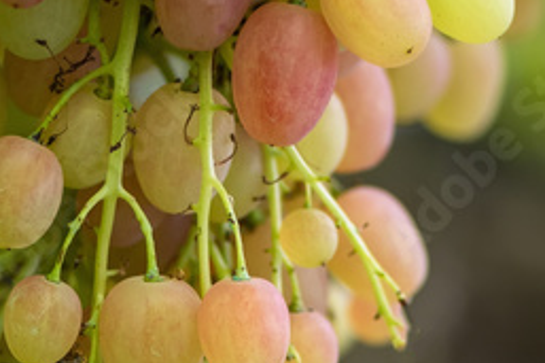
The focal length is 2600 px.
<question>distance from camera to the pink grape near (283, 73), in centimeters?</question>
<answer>41.5 centimeters</answer>
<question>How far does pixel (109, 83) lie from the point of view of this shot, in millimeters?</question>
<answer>433 millimeters</answer>
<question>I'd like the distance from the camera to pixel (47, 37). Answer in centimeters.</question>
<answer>42.9 centimeters</answer>
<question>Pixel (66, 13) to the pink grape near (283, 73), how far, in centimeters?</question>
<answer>4.0 centimeters</answer>
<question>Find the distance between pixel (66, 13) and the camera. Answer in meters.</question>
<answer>0.431 meters</answer>
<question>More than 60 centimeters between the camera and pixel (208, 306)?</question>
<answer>nope</answer>
